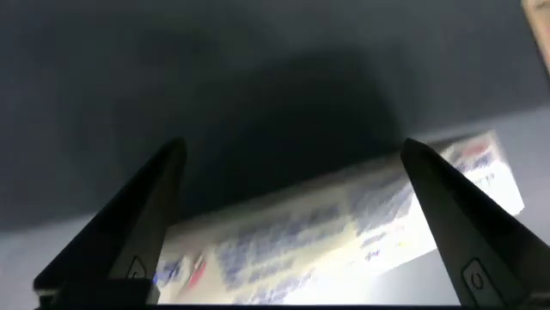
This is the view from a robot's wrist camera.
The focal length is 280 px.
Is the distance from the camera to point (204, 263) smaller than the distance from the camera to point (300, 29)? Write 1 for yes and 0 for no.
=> 1
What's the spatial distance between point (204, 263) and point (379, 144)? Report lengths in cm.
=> 13.4
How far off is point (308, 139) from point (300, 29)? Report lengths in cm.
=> 7.4
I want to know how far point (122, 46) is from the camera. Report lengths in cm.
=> 16.5
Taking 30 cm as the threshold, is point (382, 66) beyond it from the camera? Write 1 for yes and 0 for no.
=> 0
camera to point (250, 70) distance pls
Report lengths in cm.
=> 17.7
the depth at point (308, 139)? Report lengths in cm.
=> 17.9
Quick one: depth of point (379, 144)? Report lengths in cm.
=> 18.8
